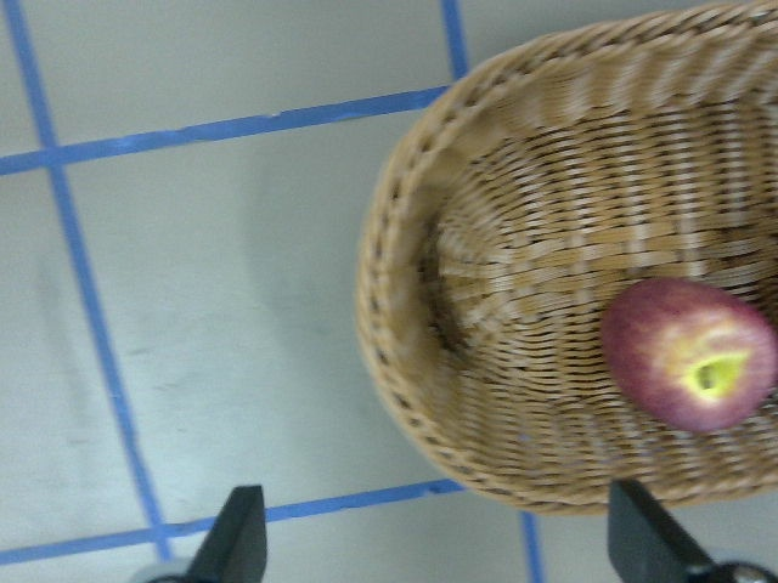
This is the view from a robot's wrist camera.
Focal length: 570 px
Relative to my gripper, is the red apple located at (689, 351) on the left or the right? The red apple located at (689, 351)? right.
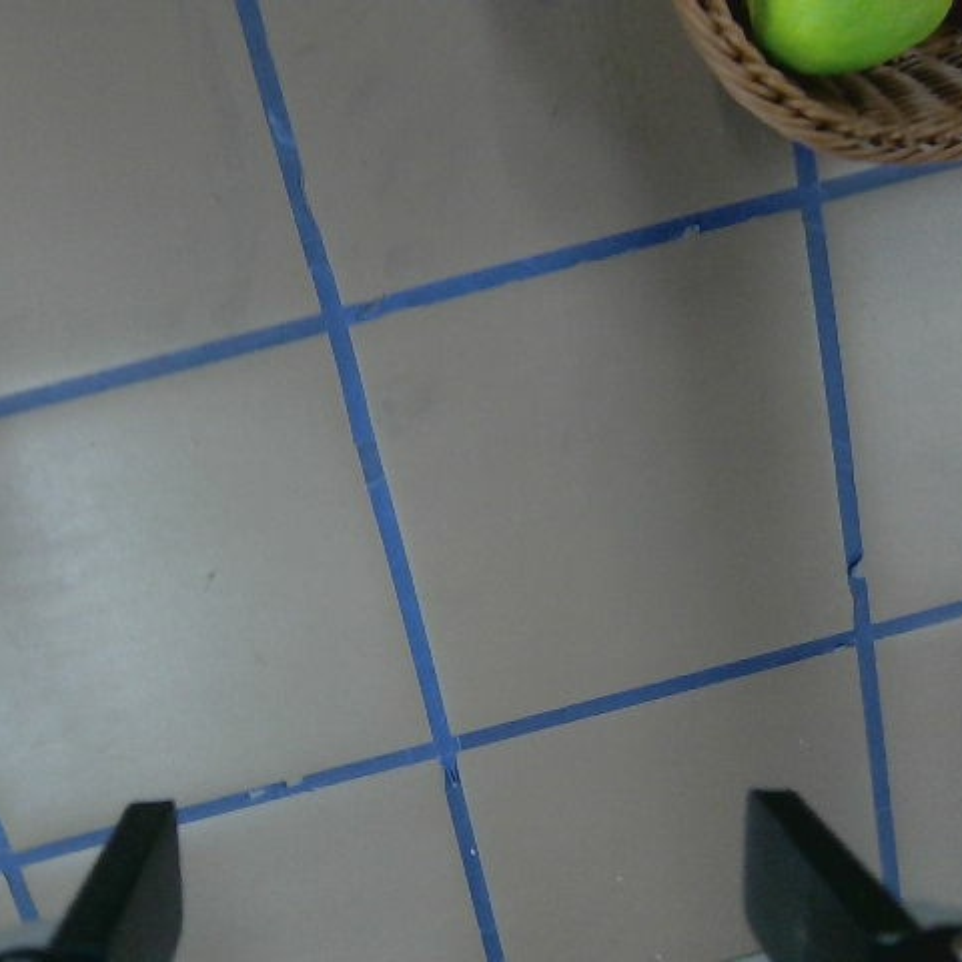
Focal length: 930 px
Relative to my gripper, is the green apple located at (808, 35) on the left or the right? The green apple located at (808, 35)? right.
